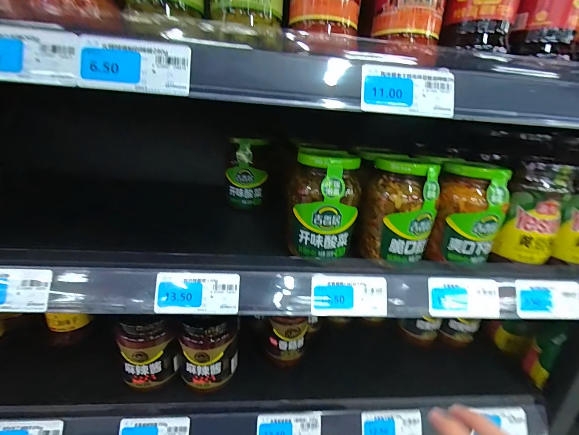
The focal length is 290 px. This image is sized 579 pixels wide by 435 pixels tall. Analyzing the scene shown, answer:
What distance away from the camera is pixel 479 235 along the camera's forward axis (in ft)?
0.982

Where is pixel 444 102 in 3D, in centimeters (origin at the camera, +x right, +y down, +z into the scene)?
(12.9, -9.6, 23.8)

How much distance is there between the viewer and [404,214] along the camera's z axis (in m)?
0.285

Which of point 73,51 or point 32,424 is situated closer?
point 73,51

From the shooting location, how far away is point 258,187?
1.487ft

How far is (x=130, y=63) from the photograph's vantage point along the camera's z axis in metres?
0.211

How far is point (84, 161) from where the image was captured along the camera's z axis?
449 mm

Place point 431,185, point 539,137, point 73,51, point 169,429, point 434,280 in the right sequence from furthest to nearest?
point 539,137, point 169,429, point 434,280, point 431,185, point 73,51

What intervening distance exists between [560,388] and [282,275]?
15.89 inches

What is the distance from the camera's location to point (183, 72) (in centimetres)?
21.6

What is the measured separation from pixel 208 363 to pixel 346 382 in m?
0.283

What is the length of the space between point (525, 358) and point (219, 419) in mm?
487

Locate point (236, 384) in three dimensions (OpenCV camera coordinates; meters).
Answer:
(-0.079, 0.248, 0.427)

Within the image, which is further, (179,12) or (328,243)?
(328,243)

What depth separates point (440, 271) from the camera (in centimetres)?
31.5

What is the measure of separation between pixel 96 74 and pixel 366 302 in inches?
12.04

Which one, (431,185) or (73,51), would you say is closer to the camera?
(73,51)

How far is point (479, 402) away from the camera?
0.385 metres

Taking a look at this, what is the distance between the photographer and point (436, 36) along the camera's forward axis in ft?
0.836

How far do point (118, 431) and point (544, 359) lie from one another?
581 mm

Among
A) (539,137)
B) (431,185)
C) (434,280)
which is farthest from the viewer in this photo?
(539,137)

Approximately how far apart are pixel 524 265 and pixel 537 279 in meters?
0.022

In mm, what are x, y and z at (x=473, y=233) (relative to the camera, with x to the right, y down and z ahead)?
(192, 17, 299)
